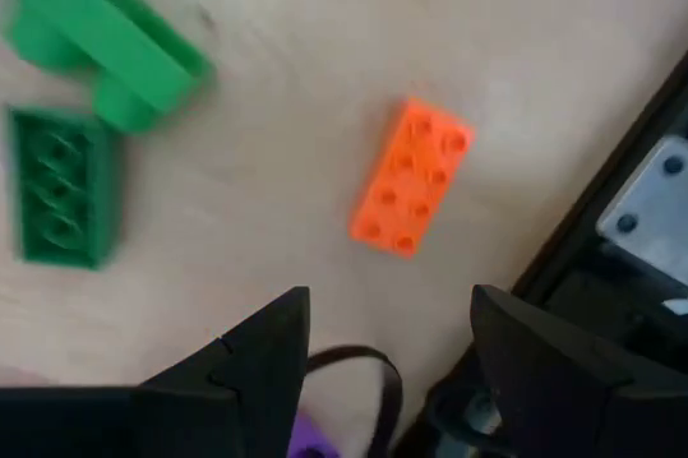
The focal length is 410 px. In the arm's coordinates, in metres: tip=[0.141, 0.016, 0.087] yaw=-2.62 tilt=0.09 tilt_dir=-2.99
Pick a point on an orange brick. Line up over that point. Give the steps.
Orange brick: pixel (410, 176)
Where the gripper would land: (358, 207)
Offset right in the image ≈ 0.023 m
Offset up in the image ≈ 0.013 m
Image right, in the arm's axes = (cos(yaw), sin(yaw)) = (cos(-2.62), sin(-2.62)) = (-0.867, -0.498)
Image up, in the arm's axes = (-sin(yaw), cos(yaw)) = (0.498, -0.867)
Move = offset right · image right + offset up · image up = 0.023 · (-0.867, -0.498) + 0.013 · (0.498, -0.867) = (-0.013, -0.023) m
Target = tip + move = (0.141, 0.016) + (-0.013, -0.023) = (0.128, -0.007) m
Distance to move = √((-0.013)² + (-0.023)²) = 0.026 m
Lined up before the move (within 0.02 m)? 0.026 ≥ 0.02, so no
